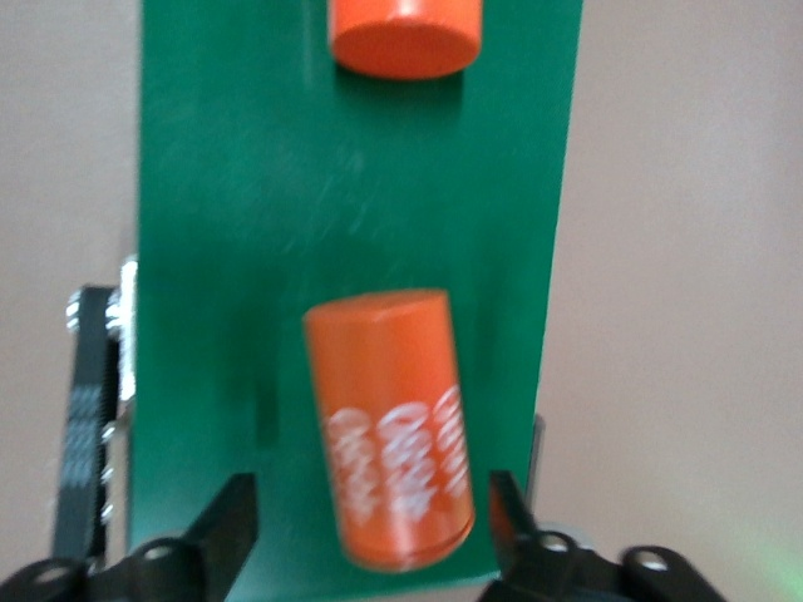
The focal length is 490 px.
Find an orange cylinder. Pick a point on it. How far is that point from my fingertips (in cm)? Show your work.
Where the fingertips would meet: at (374, 490), depth ≈ 16.4 cm
Orange cylinder: at (380, 348), depth ≈ 13.4 cm
Forward = object depth - fingertip depth = 13.4 - 16.4 = -3.0 cm
Right of the fingertips ≈ 0.4 cm
Down from the fingertips ≈ -5.1 cm
Distance = √(forward² + right² + down²) = √((-3.0)² + 0.4² + (-5.1)²) = 5.9 cm
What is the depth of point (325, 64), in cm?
15.9
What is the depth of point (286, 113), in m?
0.16
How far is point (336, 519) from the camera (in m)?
0.18
